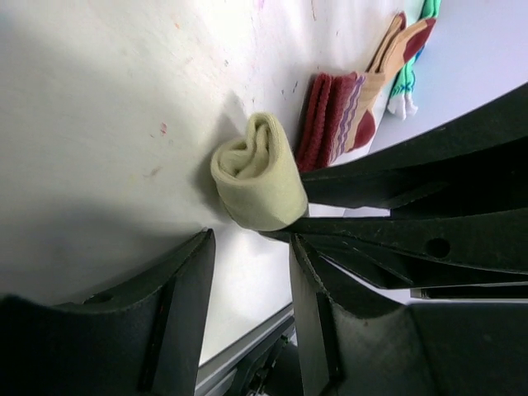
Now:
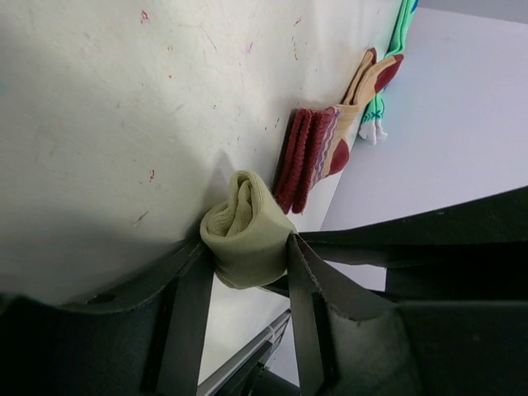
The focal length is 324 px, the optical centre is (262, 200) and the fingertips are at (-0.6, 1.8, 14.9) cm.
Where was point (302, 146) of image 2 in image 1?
[322, 112]
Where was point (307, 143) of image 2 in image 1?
[327, 110]
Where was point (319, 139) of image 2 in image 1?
[340, 104]
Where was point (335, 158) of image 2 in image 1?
[360, 131]
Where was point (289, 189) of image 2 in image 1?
[309, 157]
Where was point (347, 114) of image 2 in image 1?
[373, 82]
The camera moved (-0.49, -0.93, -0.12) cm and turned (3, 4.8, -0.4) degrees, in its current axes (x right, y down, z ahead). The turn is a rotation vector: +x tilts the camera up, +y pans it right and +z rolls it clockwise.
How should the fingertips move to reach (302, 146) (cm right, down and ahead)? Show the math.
In image 1: (322, 112)
Lens distortion: small
Corrected for the turn = (322, 112) rotated by (-3, -4.8, 0.4) degrees = (294, 131)
Disparity in y = 131 − 146 = -15 px
Pixels from centre = 131 − 200 = -69 px
Depth = (focal length × move down − pixels from centre × move ahead) / disparity = (324 × (-0.93) − (-69) × (-0.12)) / (-15) = (-301.32 − 8.28) / (-15) = -309.6 / (-15) = 20.6 cm
Right of the camera = (x − centre x) × depth / focal length = (302 − 262) × 20.6 / 324 = 2.5 cm
Down from the camera = (y − centre y) × depth / focal length = (146 − 200) × 20.6 / 324 = -3.4 cm
From the fingertips = (right, down, depth) − fingertips = (2.5, -3.4, 20.6) − (-0.6, 1.8, 14.9) = (3.1, -5.2, 5.7) cm
Is that point where the fingertips would close? no
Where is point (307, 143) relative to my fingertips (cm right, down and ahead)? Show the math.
In image 1: (327, 110)
Lens distortion: small
Corrected for the turn = (327, 110) rotated by (-3, -4.8, 0.4) degrees = (299, 129)
Disparity in y = 129 − 143 = -14 px
Pixels from centre = 129 − 200 = -71 px
Depth = (focal length × move down − pixels from centre × move ahead) / disparity = (324 × (-0.93) − (-71) × (-0.12)) / (-14) = (-301.32 − 8.52) / (-14) = -309.84 / (-14) = 22.1 cm
Right of the camera = (x − centre x) × depth / focal length = (307 − 262) × 22.1 / 324 = 3.1 cm
Down from the camera = (y − centre y) × depth / focal length = (143 − 200) × 22.1 / 324 = -3.9 cm
From the fingertips = (right, down, depth) − fingertips = (3.1, -3.9, 22.1) − (-0.6, 1.8, 14.9) = (3.7, -5.7, 7.2) cm
Is that point where the fingertips would close? no
